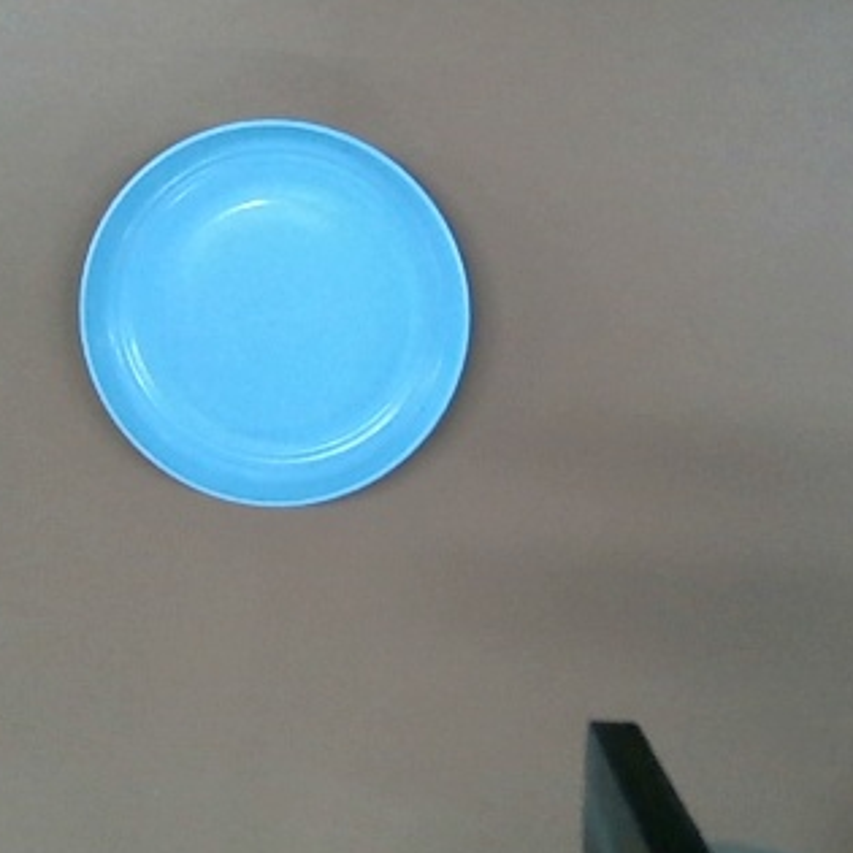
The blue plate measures 20.1 centimeters across.
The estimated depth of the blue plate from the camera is 55.2 centimeters.
